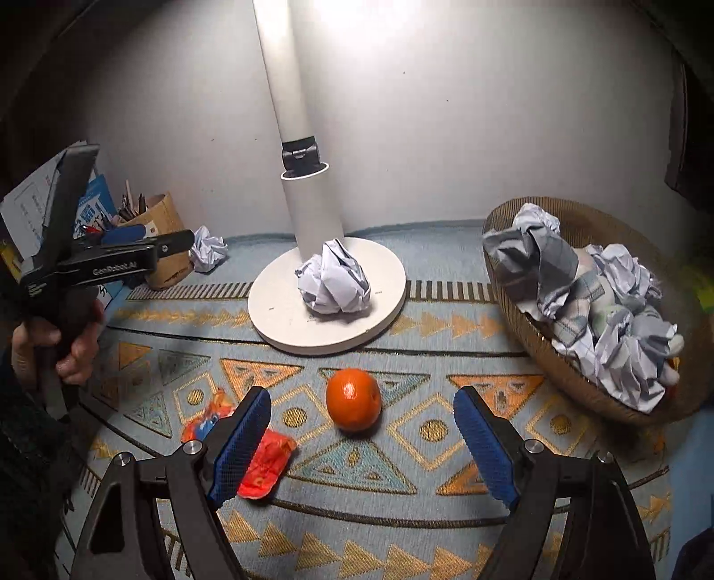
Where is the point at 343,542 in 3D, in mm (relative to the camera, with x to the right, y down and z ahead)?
(-10, 138, 126)

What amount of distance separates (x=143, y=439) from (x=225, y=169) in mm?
325

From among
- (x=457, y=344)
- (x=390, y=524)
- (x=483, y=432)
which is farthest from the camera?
(x=457, y=344)

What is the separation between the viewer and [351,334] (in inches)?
8.56

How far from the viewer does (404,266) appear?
293 millimetres

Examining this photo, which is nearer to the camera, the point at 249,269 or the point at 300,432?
the point at 300,432

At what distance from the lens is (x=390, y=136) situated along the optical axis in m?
0.242

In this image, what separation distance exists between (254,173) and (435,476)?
0.361m

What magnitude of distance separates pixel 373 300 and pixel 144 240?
0.199 m

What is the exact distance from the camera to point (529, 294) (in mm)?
160

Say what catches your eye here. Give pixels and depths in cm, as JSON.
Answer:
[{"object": "woven basket", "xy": [558, 370], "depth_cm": 12.6}, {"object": "red wrapper", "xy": [263, 464], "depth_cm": 15.1}, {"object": "white lamp", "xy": [327, 334], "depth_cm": 22.0}, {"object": "table", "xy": [402, 513], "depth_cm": 13.6}, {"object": "orange", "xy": [354, 399], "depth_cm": 15.9}]

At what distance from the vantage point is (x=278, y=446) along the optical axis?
15.8cm

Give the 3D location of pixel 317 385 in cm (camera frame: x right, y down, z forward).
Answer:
(-3.4, 5.4, 20.8)

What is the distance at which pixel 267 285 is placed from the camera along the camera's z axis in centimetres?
27.4

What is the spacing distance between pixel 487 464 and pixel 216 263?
15.07 inches

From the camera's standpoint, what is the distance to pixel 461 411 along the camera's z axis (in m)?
0.102

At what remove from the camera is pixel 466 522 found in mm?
125

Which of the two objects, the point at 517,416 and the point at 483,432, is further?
the point at 517,416
